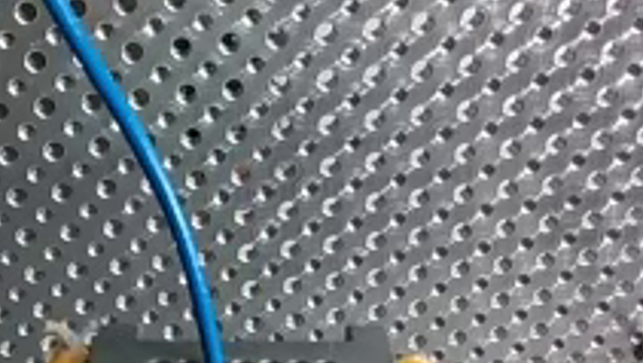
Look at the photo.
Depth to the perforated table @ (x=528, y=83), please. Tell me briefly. Approximately 407 millimeters.
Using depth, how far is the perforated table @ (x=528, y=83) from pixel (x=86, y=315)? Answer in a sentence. That's roughly 226 millimeters.
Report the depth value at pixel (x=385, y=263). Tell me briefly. 435 millimeters, roughly.
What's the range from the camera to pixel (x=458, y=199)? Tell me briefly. Somewhere near 426 millimeters.
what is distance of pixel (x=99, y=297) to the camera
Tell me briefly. Close to 423 millimeters.
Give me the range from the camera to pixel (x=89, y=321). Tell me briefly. About 428 millimeters.
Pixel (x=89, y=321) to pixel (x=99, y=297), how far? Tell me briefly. Best guess: 15 millimeters.
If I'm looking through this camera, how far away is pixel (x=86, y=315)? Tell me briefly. Looks like 426 millimeters.
